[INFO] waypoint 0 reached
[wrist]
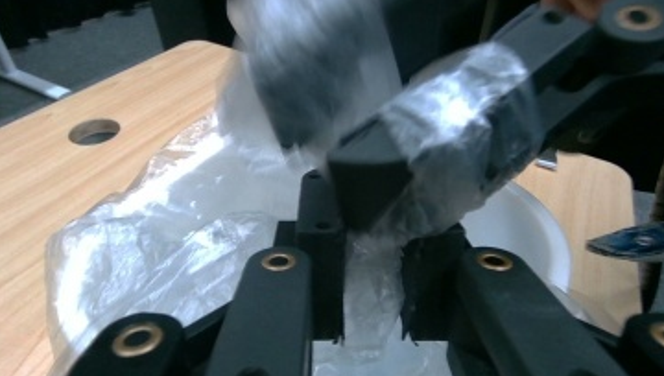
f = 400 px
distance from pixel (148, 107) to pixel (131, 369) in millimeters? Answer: 464
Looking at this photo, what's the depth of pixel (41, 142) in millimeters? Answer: 401
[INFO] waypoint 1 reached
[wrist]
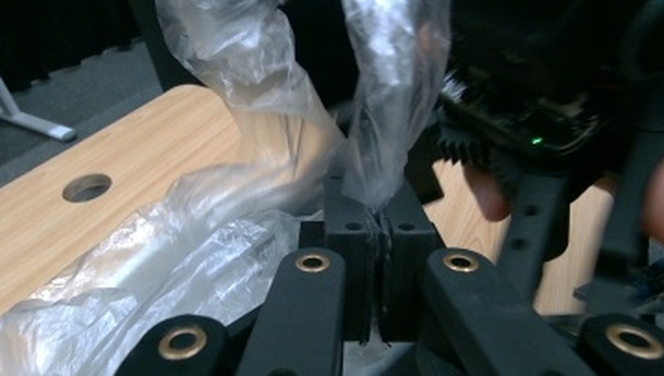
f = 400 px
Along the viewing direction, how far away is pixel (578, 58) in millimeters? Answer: 105
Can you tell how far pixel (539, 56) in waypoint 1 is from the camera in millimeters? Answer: 105
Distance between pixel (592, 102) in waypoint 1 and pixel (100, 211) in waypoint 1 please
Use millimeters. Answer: 429
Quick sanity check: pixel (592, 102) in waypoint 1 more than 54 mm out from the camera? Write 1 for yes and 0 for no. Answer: 1
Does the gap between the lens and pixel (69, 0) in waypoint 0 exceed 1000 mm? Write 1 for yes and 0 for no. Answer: 1
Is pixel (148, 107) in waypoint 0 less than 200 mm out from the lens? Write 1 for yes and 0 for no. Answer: 0
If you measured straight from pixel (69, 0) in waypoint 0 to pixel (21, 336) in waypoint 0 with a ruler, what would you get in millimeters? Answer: 2540
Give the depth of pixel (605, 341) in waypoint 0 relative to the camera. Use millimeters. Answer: 62
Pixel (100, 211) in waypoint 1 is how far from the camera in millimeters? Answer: 406
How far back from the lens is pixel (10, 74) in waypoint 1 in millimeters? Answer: 1986
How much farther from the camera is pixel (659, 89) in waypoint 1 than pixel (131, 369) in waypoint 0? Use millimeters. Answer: 58
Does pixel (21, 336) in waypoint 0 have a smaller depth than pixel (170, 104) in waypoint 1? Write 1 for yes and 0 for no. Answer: 1
